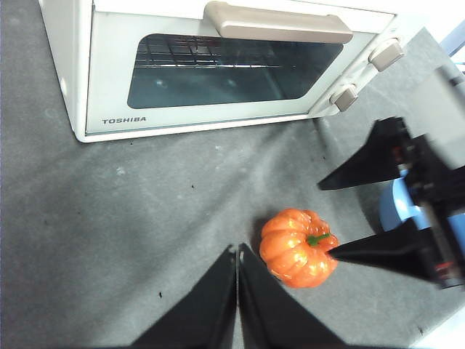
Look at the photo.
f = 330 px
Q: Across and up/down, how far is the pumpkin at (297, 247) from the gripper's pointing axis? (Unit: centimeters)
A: 5.9 cm to the right, 11.4 cm down
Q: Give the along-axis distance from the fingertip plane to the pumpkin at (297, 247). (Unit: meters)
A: 0.180 m
